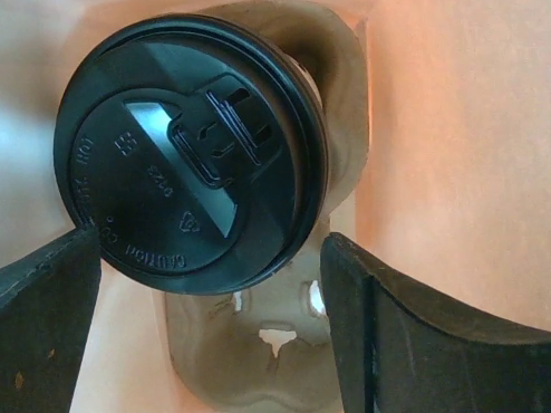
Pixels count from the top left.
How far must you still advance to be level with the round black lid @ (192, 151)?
Approx. 19 mm.
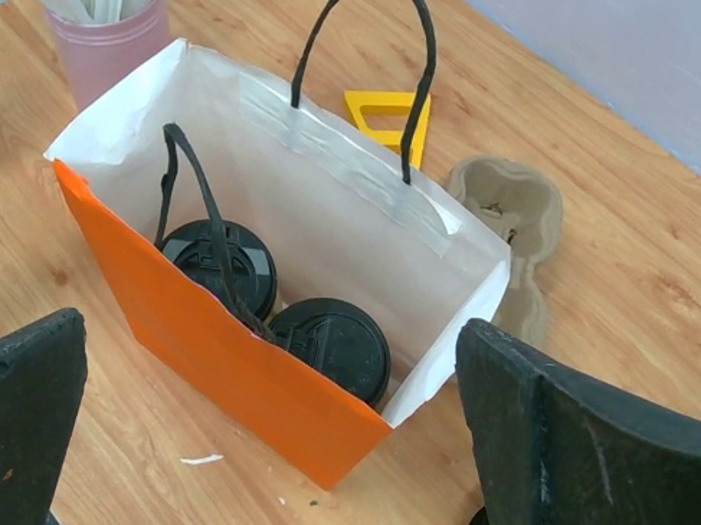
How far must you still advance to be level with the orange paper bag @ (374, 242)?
Approx. 162 mm.
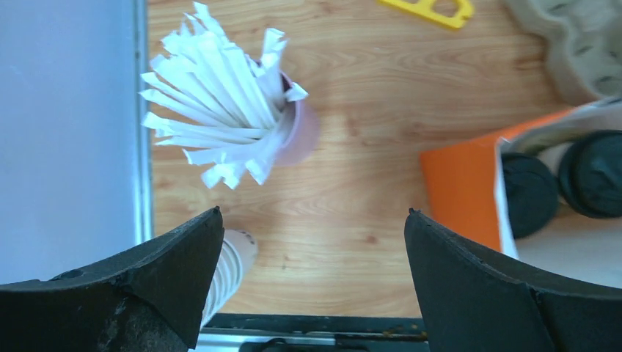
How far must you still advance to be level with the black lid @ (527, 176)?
Approx. 118 mm.
